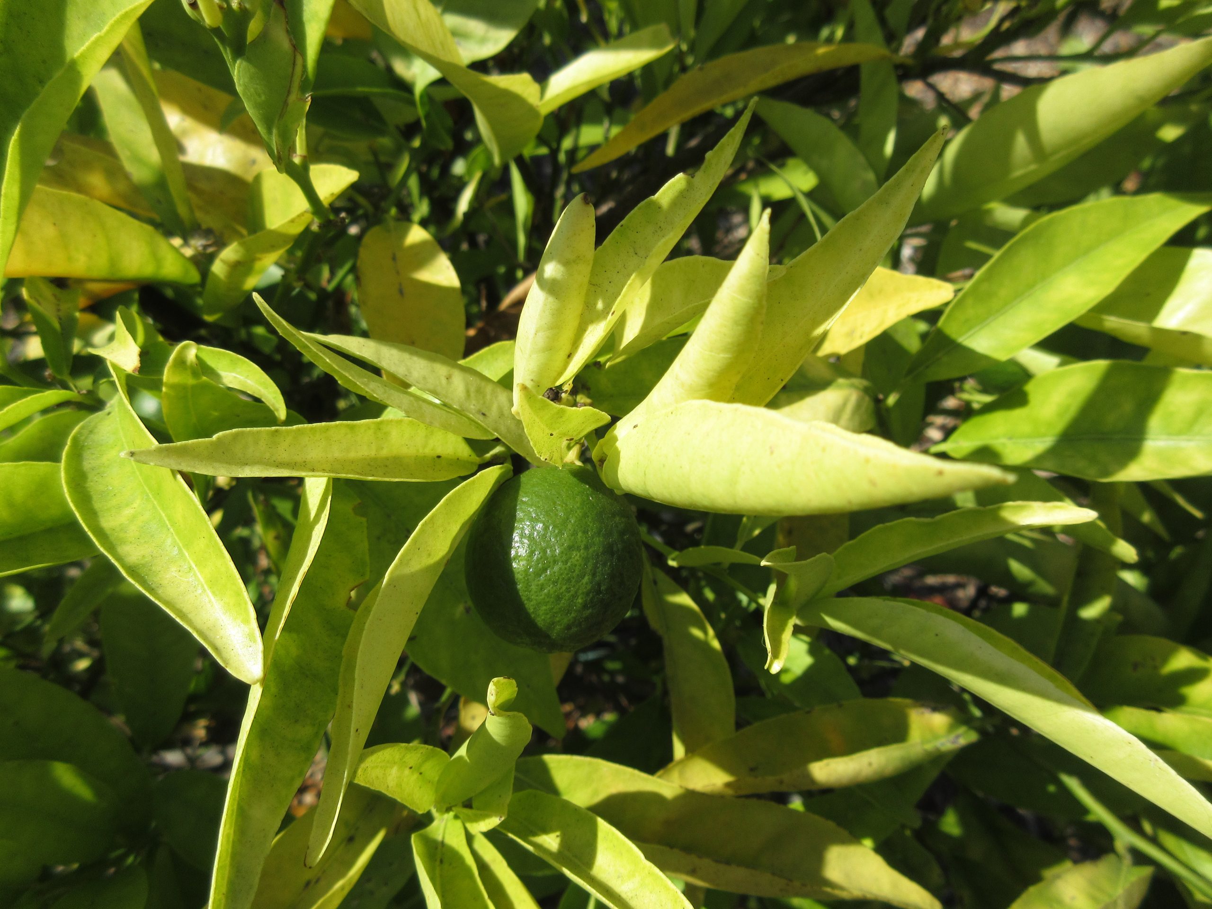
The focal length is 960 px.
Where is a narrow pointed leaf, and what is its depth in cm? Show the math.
Location: (772, 463)
Edge pixels: (601, 452), (1009, 481)
Apparent size = √((1009 - 601)² + (481 - 452)²) = 409 px
Real size ≈ 6.9 cm
Depth = focal length · real size / apparent size = 960 · 6.9 / 409 = 16.2 cm
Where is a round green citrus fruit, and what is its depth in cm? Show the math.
Location: (554, 559)
Edge pixels: (527, 646), (581, 467)
Apparent size = √((581 - 527)² + (646 - 467)²) = 187 px
Real size ≈ 4.3 cm
Depth = focal length · real size / apparent size = 960 · 4.3 / 187 = 22.1 cm
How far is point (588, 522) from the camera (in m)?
0.219
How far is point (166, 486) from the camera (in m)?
0.219
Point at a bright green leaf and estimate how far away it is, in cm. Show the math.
Location: (323, 451)
Edge pixels: (130, 455), (472, 451)
Apparent size = √((472 - 130)² + (455 - 451)²) = 342 px
Real size ≈ 6.9 cm
Depth = focal length · real size / apparent size = 960 · 6.9 / 342 = 19.4 cm
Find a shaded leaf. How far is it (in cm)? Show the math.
Location: (940, 536)
Edge pixels: (835, 563), (1094, 512)
Apparent size = √((1094 - 835)² + (563 - 512)²) = 264 px
Real size ≈ 6.1 cm
Depth = focal length · real size / apparent size = 960 · 6.1 / 264 = 22.2 cm
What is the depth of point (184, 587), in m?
0.203
